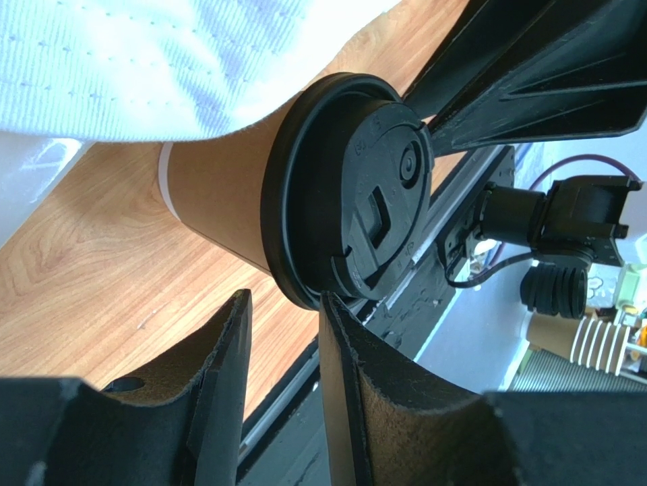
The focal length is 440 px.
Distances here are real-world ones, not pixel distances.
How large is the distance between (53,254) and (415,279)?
0.343 meters

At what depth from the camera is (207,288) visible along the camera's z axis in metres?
0.238

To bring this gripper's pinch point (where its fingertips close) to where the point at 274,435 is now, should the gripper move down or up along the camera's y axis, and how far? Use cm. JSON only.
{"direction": "down", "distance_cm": 12.2}

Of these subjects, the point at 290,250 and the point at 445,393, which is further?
the point at 290,250

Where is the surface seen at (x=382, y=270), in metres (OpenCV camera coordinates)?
(0.022, 0.010, 0.168)

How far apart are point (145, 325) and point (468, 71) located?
0.187 metres

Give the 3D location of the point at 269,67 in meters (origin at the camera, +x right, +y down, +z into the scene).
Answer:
(-0.010, -0.031, 0.078)

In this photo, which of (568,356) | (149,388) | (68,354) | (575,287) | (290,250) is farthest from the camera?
(568,356)

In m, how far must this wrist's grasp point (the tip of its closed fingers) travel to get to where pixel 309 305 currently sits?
0.011

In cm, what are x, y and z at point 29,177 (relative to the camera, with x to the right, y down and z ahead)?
(-4.8, -1.1, 6.7)

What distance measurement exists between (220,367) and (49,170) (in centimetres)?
4.5

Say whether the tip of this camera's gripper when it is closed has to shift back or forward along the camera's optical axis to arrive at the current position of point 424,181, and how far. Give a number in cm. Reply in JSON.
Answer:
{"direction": "forward", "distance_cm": 3.2}

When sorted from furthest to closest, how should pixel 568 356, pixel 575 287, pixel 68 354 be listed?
pixel 568 356, pixel 575 287, pixel 68 354

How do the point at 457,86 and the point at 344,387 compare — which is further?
the point at 457,86

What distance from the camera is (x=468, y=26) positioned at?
0.560 feet

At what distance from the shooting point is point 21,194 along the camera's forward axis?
0.067 meters

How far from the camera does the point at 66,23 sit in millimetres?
62

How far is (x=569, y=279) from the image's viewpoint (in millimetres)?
750

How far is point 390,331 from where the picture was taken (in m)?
0.428

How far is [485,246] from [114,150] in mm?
482

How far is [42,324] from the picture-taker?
0.562 feet

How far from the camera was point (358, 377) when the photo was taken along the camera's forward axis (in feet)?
0.259

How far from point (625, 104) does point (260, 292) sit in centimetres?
20.1

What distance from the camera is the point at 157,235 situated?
0.206 metres

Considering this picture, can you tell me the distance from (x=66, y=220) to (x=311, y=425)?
25.8 cm

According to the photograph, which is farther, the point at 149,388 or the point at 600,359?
the point at 600,359

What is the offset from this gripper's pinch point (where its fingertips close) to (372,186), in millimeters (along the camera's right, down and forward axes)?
(30, -40, 4)
